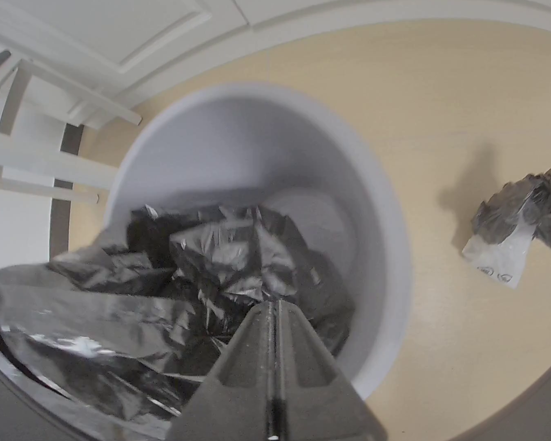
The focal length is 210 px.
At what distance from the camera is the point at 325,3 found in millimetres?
254

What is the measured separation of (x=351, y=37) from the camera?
0.310 metres

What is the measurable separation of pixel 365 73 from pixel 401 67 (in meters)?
0.066

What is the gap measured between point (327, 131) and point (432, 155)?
0.921 feet

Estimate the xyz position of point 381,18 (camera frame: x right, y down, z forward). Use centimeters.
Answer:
(21.0, -38.1, 27.1)

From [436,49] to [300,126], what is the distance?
402mm

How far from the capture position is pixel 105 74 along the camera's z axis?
37.3 cm

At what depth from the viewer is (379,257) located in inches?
3.73

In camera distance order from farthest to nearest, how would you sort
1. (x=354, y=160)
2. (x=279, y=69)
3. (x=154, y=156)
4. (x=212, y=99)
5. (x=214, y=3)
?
(x=279, y=69) → (x=214, y=3) → (x=154, y=156) → (x=212, y=99) → (x=354, y=160)

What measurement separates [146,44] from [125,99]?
0.885 feet

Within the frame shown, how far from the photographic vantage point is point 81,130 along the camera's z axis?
2.414ft

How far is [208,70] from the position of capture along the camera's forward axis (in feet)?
1.443

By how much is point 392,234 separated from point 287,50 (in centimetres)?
45.9

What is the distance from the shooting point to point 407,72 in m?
0.276

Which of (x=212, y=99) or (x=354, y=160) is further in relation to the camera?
(x=212, y=99)

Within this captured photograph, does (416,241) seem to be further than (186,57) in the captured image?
No

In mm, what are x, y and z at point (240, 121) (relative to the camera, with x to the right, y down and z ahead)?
(-25, -70, 139)

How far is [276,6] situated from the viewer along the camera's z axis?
260mm

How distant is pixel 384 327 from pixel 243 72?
510 millimetres

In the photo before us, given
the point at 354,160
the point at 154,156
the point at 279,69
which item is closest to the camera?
the point at 354,160

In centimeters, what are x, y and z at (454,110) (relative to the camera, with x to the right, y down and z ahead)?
(29.2, -16.7, 24.9)

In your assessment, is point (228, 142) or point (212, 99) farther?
point (228, 142)

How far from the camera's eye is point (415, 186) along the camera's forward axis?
0.278 meters
